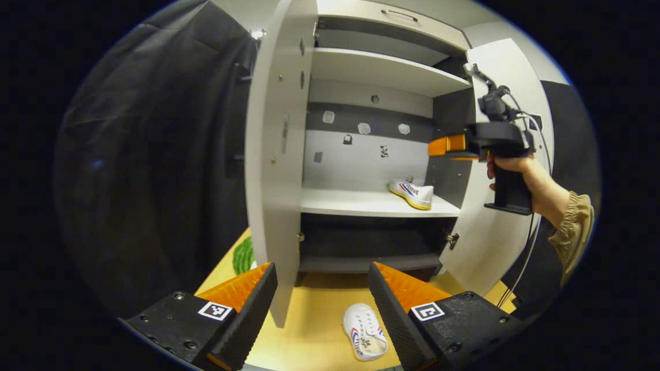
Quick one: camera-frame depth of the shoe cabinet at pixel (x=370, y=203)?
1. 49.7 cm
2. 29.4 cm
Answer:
1.
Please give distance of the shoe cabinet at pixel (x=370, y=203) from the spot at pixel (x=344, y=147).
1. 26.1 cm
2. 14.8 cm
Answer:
1.
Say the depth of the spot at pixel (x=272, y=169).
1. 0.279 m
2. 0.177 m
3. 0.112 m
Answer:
2.
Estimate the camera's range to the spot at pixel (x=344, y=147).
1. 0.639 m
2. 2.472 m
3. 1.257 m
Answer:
1.
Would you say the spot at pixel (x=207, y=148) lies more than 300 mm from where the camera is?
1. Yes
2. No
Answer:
1.
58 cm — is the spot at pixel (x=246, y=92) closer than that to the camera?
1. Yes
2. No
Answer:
2.
